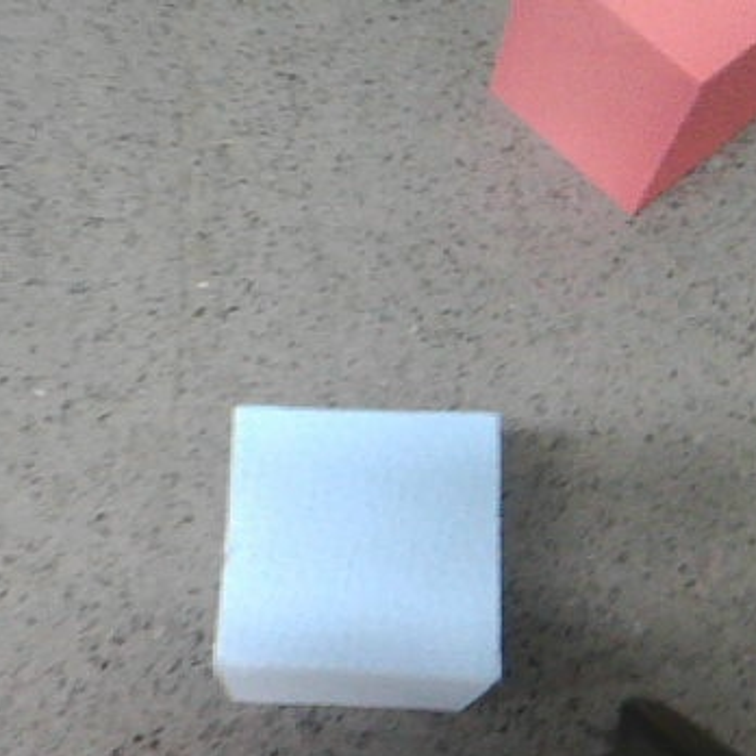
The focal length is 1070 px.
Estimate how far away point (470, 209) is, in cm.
32.5
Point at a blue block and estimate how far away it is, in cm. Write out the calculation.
Location: (363, 515)
Opposite edges: (227, 554), (499, 562)
Size in pixels = √((499 − 227)² + (562 − 554)²) = 272 px
Real size ≈ 5.8 cm
Distance from the camera = focal length × real size ÷ size in pixels = 1070 × 5.8 ÷ 272 = 22.8 cm
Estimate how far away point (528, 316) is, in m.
0.313
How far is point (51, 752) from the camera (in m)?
0.279
